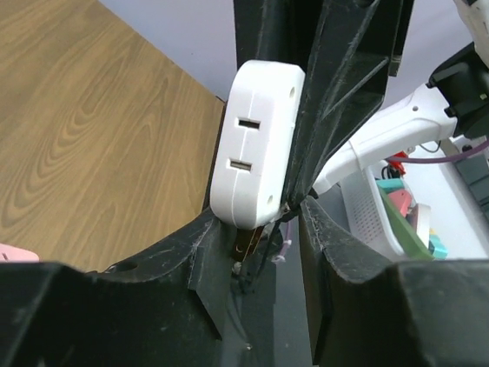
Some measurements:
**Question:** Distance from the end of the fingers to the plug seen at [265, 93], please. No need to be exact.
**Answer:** 6 centimetres.

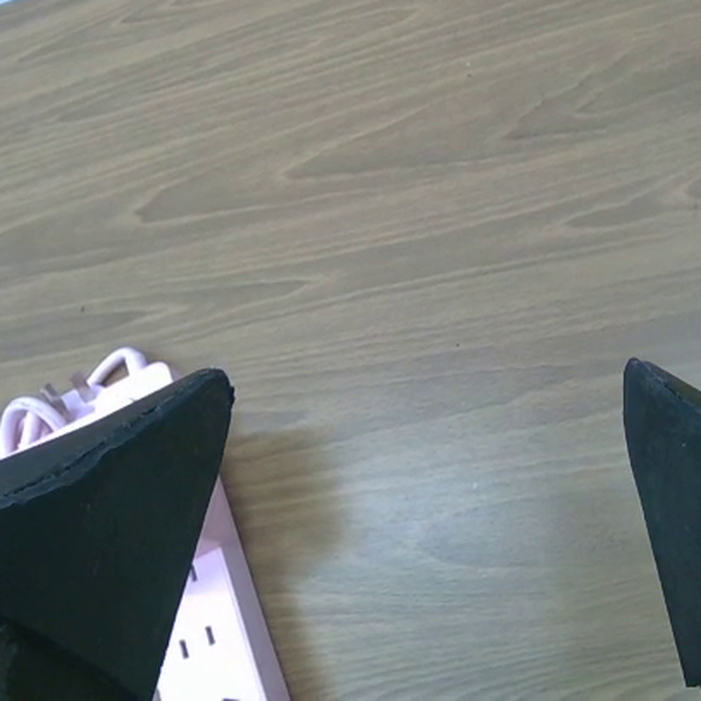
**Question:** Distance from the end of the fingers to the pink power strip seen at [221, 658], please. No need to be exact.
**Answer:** 21 centimetres.

